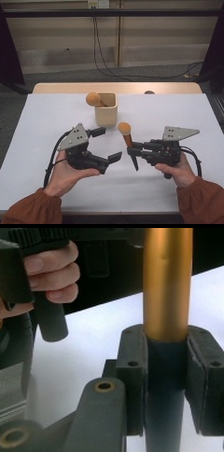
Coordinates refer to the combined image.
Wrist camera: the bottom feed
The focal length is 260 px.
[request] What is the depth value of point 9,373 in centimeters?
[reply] 170.6 centimeters
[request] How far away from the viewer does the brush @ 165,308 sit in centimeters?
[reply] 7.9 centimeters
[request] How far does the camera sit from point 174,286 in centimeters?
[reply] 7.7 centimeters
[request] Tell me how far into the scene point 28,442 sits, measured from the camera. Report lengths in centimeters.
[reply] 5.8 centimeters
